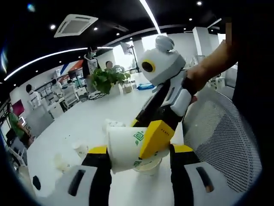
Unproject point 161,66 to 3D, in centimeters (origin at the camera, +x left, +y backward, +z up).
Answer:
(-3.6, -13.5, 5.8)

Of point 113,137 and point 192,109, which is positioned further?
point 192,109

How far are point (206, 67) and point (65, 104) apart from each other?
3.27m

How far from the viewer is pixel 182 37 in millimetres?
3948

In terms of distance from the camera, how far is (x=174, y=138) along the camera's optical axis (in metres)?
0.28

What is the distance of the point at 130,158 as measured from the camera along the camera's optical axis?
0.09m

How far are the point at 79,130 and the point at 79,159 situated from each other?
238 millimetres

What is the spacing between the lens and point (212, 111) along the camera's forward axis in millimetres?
207

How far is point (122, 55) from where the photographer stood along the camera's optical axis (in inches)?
211.80

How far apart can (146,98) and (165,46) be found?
0.51 meters

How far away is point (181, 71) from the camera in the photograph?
129 millimetres

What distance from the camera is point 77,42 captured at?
2.84 meters

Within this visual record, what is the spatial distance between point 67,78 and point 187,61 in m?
7.26

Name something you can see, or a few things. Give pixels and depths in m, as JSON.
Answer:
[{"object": "round white table", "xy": [128, 103], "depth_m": 0.642}, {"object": "plain cream paper cup", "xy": [149, 165], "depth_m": 0.145}]

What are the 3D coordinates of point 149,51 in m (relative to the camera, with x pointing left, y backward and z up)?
(-0.019, -0.137, 0.087)

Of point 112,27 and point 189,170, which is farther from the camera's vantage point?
point 112,27

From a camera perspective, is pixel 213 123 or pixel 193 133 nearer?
pixel 213 123

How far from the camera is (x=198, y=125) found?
0.856 ft
